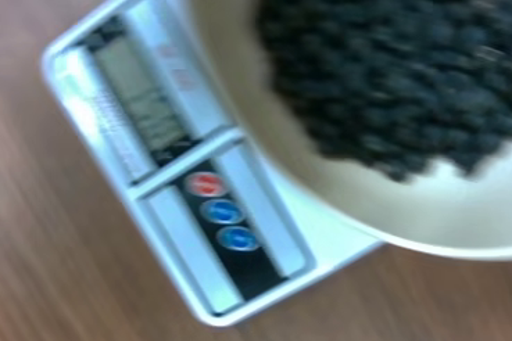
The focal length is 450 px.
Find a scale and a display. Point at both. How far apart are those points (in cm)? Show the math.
Scale: at (247, 239), depth ≈ 20.5 cm
Display: at (149, 110), depth ≈ 20.0 cm
Offset in the image plane ≈ 7.2 cm
Depth offset = 20.5 − 20.0 = 0.5 cm
Straight-line distance = √(offset in the image plane² + depth offset²) = √(7.2² + 0.5²) = 7.2 cm
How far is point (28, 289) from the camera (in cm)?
23.0
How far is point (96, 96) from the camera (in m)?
0.200
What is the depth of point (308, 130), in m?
0.173
